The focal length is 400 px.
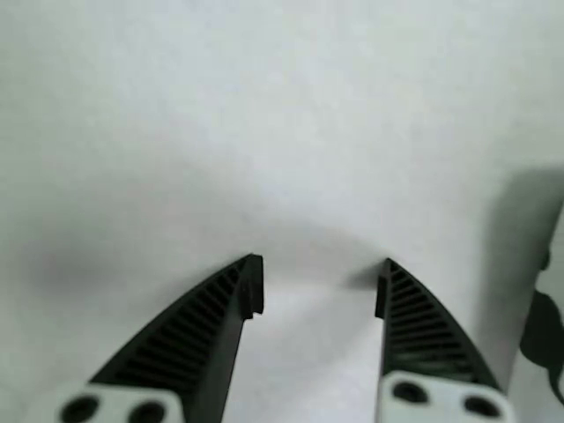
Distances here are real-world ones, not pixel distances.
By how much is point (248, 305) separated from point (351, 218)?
0.151 ft

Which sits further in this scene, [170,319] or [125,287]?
[125,287]

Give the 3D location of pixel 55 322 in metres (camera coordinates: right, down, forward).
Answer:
(-0.086, 0.046, 0.159)

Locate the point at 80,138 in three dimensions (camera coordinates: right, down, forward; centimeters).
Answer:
(-6.1, -2.1, 12.7)

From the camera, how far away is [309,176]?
0.133 meters

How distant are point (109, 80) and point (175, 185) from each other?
0.037m

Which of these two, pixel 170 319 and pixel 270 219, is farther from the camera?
pixel 270 219

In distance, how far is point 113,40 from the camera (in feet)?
0.379

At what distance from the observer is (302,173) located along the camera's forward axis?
132 mm

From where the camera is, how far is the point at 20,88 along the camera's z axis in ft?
0.397

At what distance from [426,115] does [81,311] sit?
5.67 inches

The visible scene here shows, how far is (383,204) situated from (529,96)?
53 millimetres

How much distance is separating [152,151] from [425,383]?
0.327 feet

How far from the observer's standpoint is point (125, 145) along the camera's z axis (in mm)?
128

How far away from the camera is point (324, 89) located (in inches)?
4.78

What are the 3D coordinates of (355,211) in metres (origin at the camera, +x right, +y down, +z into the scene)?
(0.028, 0.001, 0.138)

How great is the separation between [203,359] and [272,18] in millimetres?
92

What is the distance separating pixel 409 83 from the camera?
0.121 meters

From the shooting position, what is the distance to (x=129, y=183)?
134 mm

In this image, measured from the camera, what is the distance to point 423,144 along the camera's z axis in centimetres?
12.8

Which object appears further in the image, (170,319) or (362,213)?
(362,213)
